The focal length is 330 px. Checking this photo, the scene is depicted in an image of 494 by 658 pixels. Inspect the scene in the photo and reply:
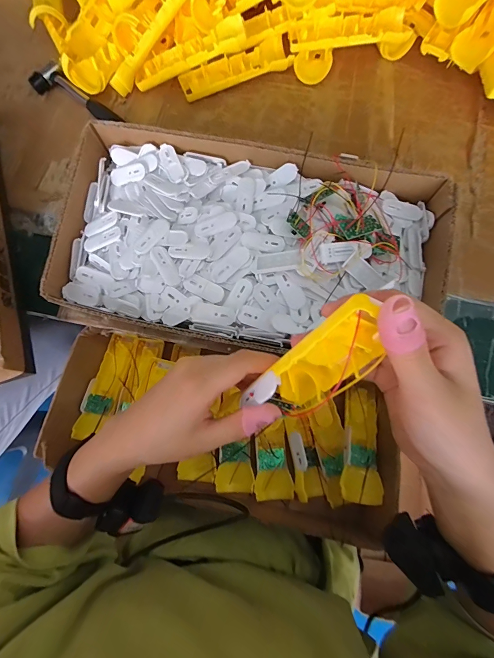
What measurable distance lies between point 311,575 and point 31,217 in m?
0.58

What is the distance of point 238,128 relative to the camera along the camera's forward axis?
45.9cm

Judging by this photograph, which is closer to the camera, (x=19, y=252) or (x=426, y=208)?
(x=426, y=208)

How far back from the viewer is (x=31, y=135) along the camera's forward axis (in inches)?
18.91

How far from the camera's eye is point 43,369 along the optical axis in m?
0.60

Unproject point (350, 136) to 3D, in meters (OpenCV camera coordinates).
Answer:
(0.141, -0.262, 0.447)

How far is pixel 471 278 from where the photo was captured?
41.4 centimetres

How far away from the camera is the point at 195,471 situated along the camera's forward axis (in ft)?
1.47

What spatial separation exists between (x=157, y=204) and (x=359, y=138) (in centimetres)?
28.9

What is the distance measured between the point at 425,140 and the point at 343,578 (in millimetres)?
596

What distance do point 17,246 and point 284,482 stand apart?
479mm

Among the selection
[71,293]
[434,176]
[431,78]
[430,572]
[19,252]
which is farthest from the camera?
[431,78]

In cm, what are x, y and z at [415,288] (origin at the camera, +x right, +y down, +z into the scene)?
(18.4, -4.4, 35.9)

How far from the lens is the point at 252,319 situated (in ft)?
1.15

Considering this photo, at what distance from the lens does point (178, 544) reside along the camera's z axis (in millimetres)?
387

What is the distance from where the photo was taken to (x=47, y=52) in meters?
0.52

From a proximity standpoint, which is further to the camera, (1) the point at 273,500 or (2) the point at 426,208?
(1) the point at 273,500

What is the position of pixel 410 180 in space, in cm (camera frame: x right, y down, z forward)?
(17.9, -16.2, 35.9)

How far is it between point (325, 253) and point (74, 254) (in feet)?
0.94

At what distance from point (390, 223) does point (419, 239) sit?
36mm

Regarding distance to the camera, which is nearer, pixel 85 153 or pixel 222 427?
pixel 222 427

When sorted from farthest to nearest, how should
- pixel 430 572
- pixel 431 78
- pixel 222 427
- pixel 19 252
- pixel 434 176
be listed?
pixel 431 78 → pixel 19 252 → pixel 434 176 → pixel 430 572 → pixel 222 427

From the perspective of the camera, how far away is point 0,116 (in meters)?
0.49
